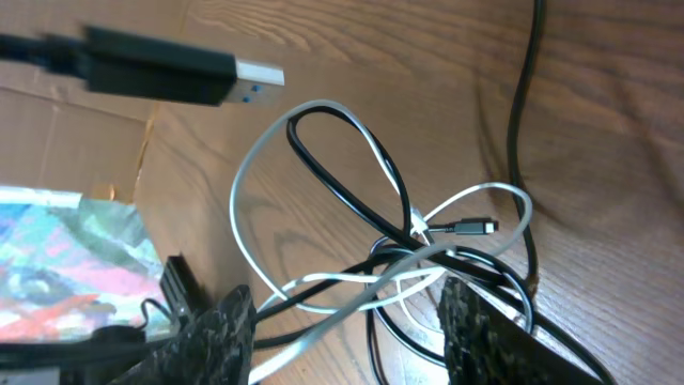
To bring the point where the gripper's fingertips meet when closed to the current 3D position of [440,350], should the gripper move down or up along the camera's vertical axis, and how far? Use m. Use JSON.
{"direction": "down", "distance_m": 0.082}

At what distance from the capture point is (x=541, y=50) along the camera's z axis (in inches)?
9.07

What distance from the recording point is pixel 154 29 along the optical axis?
29.35 inches

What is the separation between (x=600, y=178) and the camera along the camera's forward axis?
0.653 feet

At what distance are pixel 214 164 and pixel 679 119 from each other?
53.2cm

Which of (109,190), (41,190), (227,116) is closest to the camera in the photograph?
(227,116)

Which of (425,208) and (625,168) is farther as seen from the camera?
(425,208)

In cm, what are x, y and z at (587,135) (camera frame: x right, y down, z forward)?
(14.9, -3.3, 20.6)

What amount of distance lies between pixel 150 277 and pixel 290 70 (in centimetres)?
80.6

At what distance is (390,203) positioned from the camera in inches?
11.87

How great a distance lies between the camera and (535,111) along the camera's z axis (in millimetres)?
228

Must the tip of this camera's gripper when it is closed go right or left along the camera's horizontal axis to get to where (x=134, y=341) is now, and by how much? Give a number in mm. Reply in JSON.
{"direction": "left", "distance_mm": 230}

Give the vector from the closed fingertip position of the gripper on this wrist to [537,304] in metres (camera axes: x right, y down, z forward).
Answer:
(0.123, 0.035, 0.118)

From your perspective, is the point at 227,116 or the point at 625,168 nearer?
the point at 625,168

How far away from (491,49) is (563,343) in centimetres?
20.2

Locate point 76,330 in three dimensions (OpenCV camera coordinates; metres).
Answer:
(-0.691, 0.369, 0.904)

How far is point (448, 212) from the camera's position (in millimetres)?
262

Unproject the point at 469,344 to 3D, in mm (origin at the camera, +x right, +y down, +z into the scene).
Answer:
(28, 33, 75)

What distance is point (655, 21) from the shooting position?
0.19m

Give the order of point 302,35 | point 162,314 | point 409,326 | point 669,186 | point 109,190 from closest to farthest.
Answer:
point 669,186
point 409,326
point 302,35
point 162,314
point 109,190

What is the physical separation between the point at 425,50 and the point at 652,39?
5.86 inches

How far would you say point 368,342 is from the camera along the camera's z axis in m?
0.30

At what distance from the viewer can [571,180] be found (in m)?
0.21

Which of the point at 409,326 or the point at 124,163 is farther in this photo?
the point at 124,163

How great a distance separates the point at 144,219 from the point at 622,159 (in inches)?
33.08

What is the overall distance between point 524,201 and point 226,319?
210mm

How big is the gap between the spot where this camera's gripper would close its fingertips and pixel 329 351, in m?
0.26
